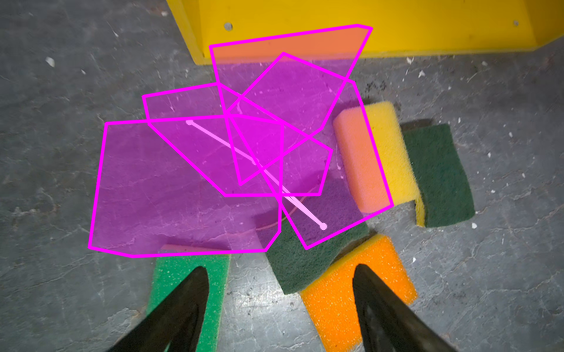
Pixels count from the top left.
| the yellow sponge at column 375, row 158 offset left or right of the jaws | Right by 10.9 cm. |
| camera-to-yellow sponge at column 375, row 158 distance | 22.3 cm. |
